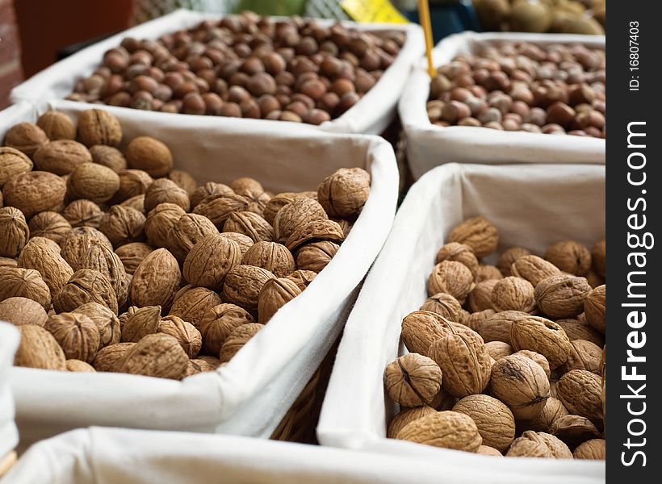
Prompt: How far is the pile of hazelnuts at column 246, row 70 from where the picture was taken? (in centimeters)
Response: 91.6 centimeters or so.

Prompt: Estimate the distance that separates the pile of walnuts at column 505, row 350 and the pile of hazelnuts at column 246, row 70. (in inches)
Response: About 15.2 inches.

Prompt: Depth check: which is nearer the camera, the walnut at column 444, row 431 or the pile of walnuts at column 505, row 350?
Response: The closer one is the walnut.

